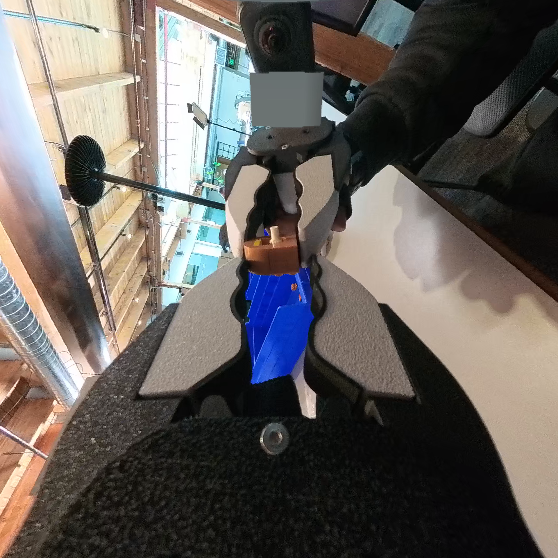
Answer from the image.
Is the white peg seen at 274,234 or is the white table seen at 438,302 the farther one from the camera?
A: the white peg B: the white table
B: the white table
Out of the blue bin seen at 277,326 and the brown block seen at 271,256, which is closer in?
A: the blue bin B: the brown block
B: the brown block
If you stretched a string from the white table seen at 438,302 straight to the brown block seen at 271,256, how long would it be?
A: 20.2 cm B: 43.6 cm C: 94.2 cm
A: 20.2 cm
